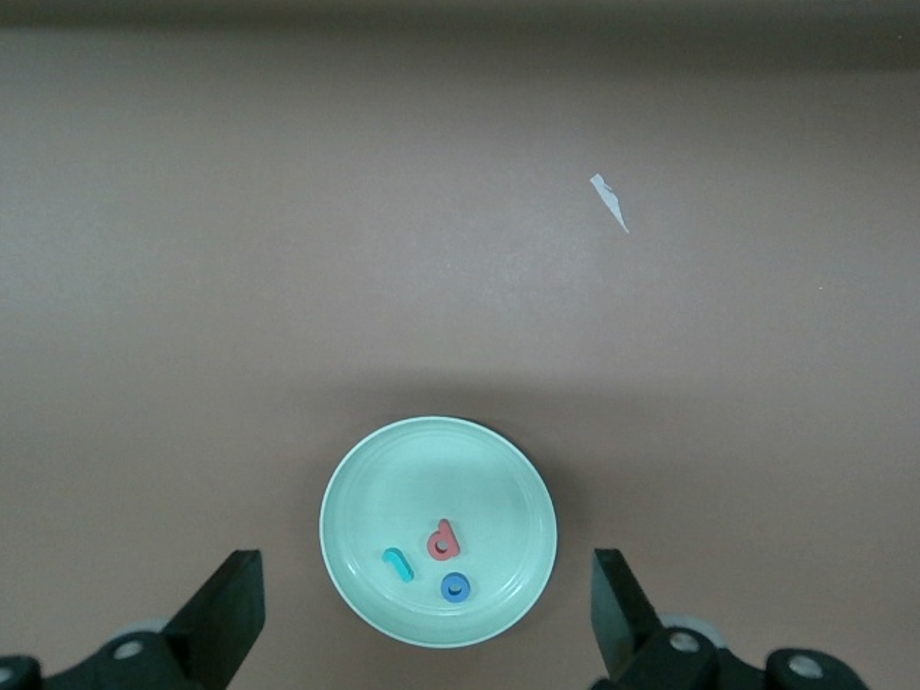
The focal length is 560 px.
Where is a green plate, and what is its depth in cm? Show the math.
Position in the image: (426, 470)
Opposite edges: (321, 532), (555, 532)
Apparent span = 555 - 321 = 234 px
Real span ≈ 19.6 cm
Distance from the camera = focal length * real span / apparent span = 560 * 19.6 / 234 = 46.9 cm
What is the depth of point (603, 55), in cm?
44.6
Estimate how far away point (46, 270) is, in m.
0.50
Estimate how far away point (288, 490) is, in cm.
49.5
